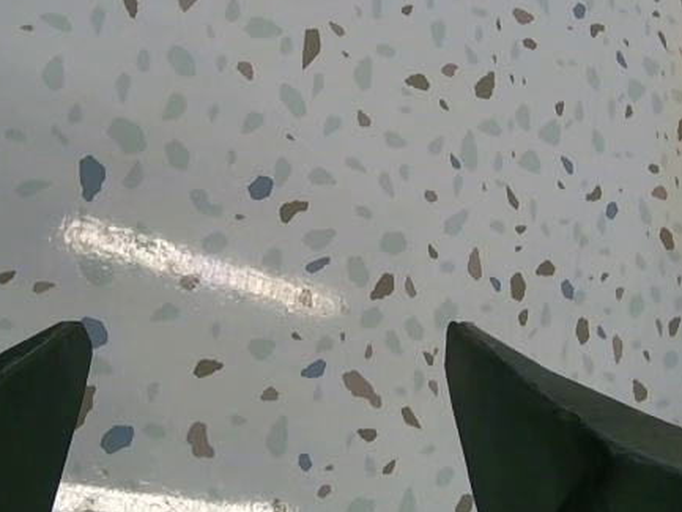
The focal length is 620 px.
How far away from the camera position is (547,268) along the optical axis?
0.441 metres

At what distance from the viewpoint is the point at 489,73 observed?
42.4 cm

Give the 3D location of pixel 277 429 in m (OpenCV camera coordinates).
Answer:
(-0.034, 0.091, 0.326)

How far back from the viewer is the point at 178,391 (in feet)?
0.983

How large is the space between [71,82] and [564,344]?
1.178 ft

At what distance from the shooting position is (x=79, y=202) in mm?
280

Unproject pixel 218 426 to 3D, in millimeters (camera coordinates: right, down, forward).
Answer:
(-62, 86, 309)

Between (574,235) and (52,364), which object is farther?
(574,235)

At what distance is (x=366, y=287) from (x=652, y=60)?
348mm

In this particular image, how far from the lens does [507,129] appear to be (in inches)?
16.94

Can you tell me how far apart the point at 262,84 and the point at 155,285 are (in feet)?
0.411

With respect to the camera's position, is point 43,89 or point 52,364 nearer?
point 52,364

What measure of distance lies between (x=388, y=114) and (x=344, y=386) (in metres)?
0.165

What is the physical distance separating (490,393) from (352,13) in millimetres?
305

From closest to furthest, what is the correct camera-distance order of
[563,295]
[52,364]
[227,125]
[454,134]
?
[52,364] < [227,125] < [454,134] < [563,295]

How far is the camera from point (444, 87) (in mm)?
403

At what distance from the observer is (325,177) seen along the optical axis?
0.351m

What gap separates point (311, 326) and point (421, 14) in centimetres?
21.5

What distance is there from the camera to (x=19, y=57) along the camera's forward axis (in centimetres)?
26.9

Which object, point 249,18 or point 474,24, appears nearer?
point 249,18

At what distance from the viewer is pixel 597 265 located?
469 mm

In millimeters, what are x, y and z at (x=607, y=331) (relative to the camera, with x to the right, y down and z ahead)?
(196, 56, 469)

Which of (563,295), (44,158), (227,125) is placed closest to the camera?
(44,158)
